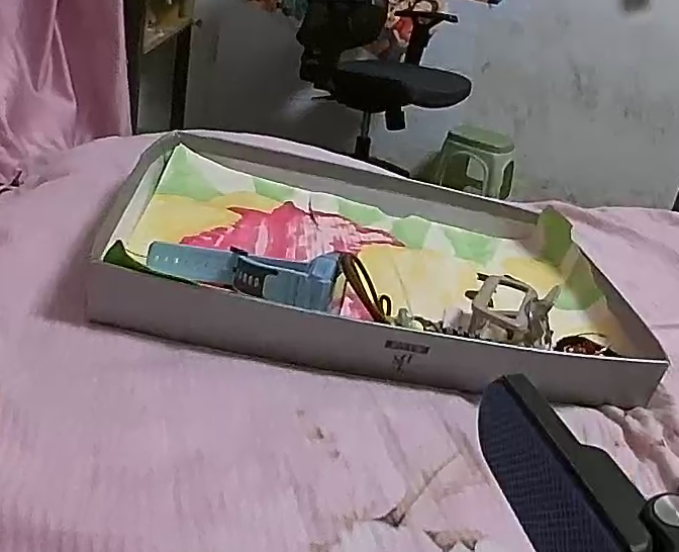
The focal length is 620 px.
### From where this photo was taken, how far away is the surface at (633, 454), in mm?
roughly 307 mm

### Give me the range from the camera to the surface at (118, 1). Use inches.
roughly 36.6 in

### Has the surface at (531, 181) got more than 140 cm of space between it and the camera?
yes

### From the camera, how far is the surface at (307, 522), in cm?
roughly 20.3 cm

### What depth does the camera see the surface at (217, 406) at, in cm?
roughly 25.9 cm

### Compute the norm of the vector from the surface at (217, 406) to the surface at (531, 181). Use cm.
roughly 241.7 cm

